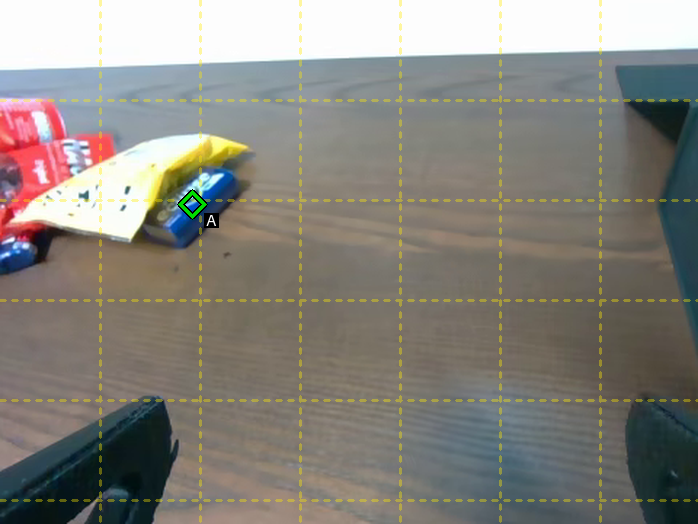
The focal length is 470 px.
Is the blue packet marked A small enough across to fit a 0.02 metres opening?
No
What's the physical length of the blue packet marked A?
0.082 metres
